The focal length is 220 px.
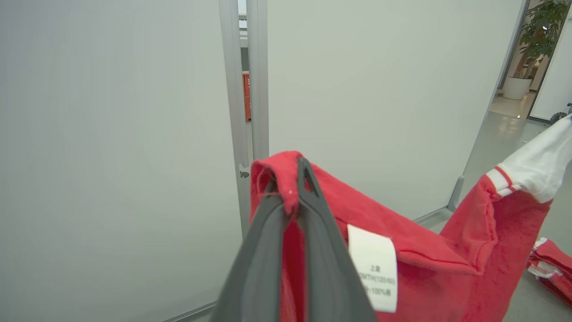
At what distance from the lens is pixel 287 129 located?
1.664 ft

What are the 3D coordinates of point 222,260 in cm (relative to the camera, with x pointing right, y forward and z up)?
(-17.0, 57.2, -28.6)

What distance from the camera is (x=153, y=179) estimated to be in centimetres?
42.9

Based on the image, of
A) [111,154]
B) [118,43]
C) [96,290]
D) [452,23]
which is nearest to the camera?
[118,43]

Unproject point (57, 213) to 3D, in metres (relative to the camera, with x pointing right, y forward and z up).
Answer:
(-0.424, 0.379, -0.113)

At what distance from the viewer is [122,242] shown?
44.7 centimetres

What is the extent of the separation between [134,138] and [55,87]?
133 mm

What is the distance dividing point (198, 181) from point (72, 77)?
273 millimetres

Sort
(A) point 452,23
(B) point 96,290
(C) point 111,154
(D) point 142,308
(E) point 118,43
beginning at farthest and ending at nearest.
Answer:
(A) point 452,23 → (D) point 142,308 → (B) point 96,290 → (C) point 111,154 → (E) point 118,43

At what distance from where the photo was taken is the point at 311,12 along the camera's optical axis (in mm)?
432

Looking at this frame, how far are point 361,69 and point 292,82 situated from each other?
0.184 metres

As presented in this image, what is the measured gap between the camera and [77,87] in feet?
1.088

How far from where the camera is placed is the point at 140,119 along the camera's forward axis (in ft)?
1.262

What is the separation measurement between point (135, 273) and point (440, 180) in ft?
3.460

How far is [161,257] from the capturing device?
1.628ft

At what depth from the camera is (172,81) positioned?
38.3 centimetres

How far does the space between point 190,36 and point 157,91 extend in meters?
0.111

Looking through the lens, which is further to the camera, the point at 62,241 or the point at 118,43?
the point at 62,241

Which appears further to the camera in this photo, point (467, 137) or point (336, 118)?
point (467, 137)

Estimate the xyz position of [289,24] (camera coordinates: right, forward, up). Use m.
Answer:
(0.006, 0.424, 0.253)

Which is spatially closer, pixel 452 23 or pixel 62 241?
pixel 62 241

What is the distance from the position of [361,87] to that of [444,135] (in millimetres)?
447

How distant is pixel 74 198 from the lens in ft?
1.257
